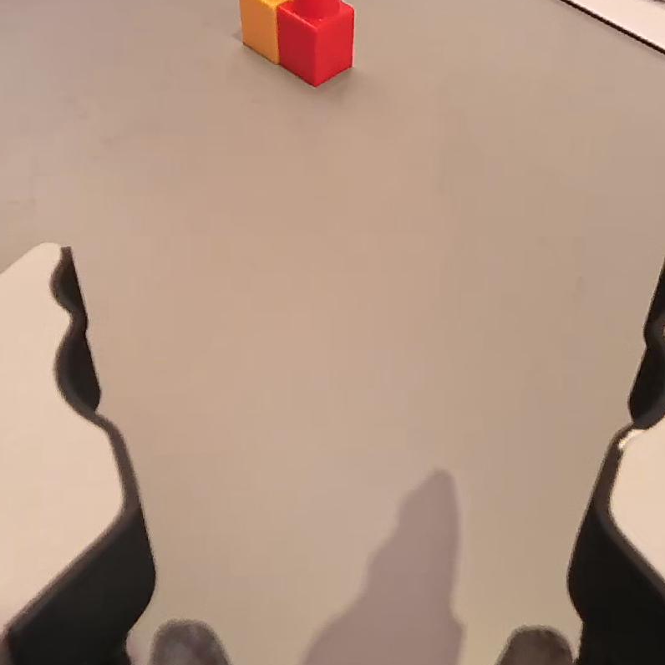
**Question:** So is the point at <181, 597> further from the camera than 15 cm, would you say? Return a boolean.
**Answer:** True

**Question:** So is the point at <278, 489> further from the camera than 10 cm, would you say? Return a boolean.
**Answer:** True

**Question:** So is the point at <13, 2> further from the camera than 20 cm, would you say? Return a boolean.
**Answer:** True

